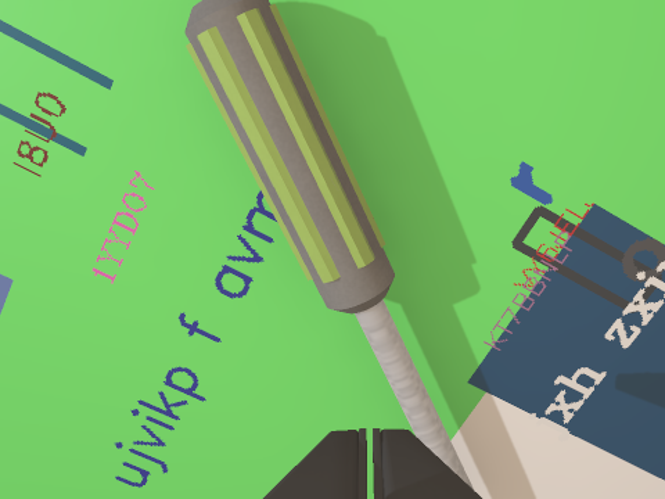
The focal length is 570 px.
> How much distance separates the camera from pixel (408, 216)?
12.6 centimeters
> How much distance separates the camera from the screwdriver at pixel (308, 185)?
10.8 centimeters
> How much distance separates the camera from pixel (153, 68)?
11.9 centimeters
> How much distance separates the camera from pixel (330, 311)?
13.5 centimeters
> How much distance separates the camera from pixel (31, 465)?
15.6 centimeters
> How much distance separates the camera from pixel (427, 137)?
12.0 centimeters
